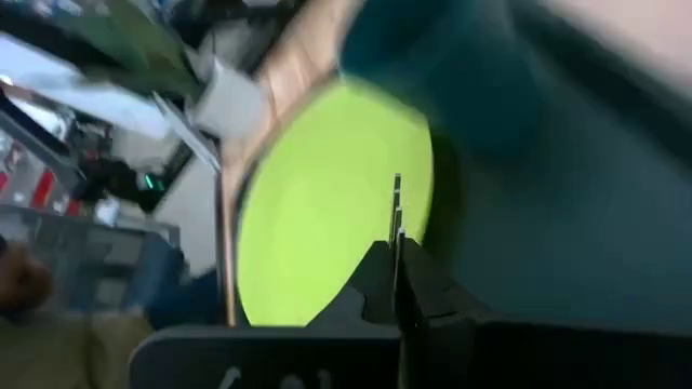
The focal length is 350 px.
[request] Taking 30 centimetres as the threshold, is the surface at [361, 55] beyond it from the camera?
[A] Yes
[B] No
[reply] [B] No
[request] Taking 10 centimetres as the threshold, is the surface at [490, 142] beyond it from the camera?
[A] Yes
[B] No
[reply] [A] Yes
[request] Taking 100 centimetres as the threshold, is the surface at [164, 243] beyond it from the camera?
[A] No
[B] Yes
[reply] [B] Yes
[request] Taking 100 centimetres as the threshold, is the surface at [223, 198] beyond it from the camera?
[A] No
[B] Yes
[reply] [A] No
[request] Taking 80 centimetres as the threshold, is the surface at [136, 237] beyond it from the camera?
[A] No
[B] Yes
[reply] [B] Yes
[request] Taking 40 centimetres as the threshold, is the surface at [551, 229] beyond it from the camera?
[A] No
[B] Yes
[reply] [A] No
